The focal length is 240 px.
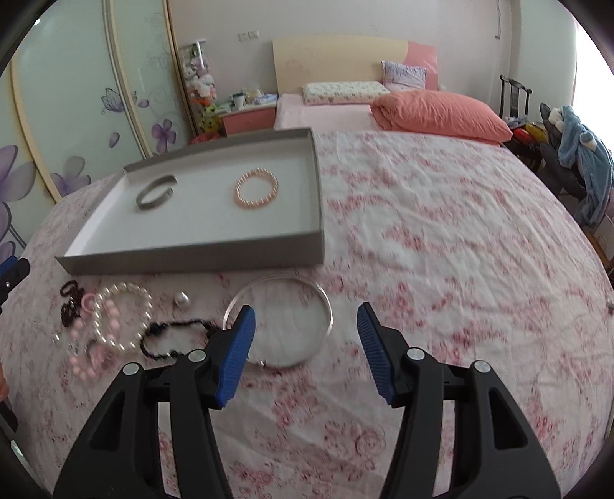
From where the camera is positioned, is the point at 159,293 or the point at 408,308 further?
the point at 159,293

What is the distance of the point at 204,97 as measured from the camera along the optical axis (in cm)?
156.5

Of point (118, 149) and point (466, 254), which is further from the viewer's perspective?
point (118, 149)

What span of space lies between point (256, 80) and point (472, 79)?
7.190 ft

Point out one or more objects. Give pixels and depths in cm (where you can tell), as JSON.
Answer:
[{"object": "white pearl bracelet", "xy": [122, 316]}, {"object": "pink bead bracelet", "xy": [256, 188]}, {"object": "big silver hoop", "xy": [280, 322]}, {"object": "black strand", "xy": [172, 337]}, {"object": "silver cuff", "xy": [155, 192], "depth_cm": 27.4}, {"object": "tray", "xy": [192, 257], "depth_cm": 15.8}]

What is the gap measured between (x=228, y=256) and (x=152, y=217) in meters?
0.155

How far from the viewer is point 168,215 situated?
0.233 m

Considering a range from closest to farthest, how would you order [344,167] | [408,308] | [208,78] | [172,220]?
[408,308] → [172,220] → [344,167] → [208,78]

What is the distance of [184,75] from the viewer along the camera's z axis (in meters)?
1.391

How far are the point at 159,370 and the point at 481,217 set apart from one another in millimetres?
279

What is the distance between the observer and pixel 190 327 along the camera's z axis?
0.145 m

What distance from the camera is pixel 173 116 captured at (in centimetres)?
152.4

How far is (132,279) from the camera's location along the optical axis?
17.6cm

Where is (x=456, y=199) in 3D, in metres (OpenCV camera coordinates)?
(0.163, -0.055, 0.217)

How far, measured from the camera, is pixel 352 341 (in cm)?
13.3

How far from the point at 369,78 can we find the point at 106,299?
2220mm

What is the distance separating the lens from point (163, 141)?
1.438 m

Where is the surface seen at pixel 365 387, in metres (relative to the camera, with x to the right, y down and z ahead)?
(0.033, 0.076, 0.113)
